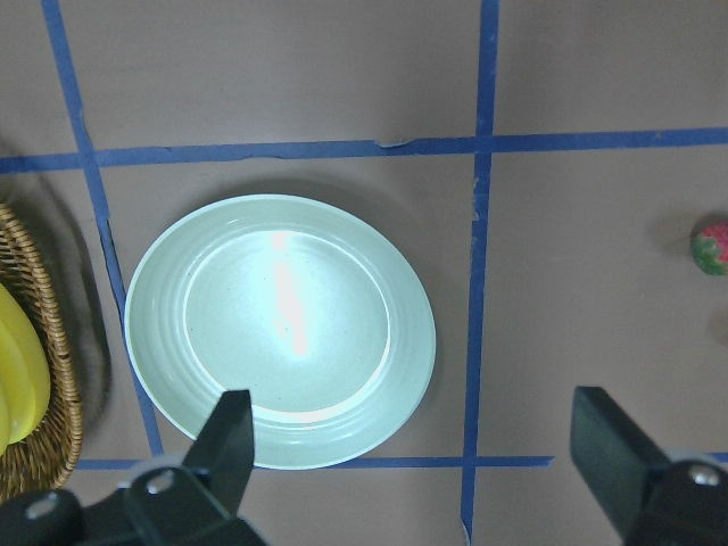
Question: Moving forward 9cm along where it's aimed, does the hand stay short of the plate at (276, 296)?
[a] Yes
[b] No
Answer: [a] Yes

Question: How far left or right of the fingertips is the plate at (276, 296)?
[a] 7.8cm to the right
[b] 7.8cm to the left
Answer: [b] 7.8cm to the left

